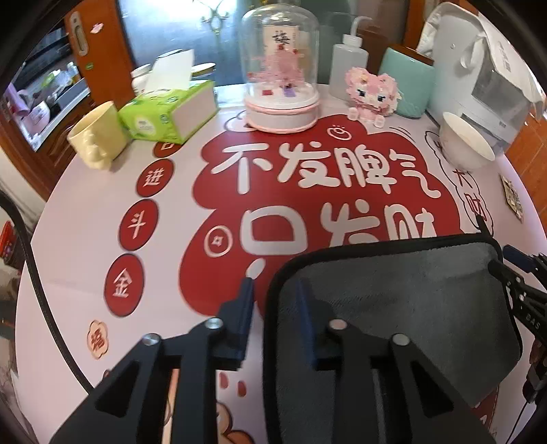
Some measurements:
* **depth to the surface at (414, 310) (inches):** 5.4
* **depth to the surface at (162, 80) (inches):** 8.5
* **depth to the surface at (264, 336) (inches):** 5.6
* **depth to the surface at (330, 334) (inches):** 3.0
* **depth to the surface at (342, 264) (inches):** 6.4
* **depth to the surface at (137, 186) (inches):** 8.8
